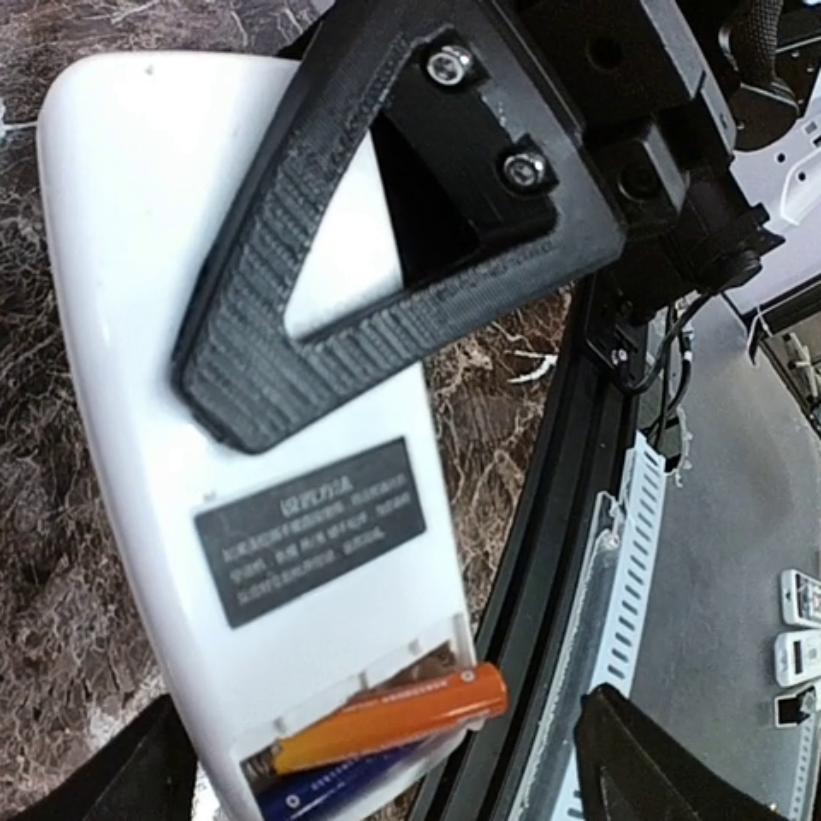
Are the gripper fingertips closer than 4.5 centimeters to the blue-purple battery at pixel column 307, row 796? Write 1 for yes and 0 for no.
1

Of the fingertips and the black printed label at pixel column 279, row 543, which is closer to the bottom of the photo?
the fingertips

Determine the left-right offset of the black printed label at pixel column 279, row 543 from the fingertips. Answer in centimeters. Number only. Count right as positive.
-1.5

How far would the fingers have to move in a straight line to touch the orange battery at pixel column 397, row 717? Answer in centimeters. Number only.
0.6

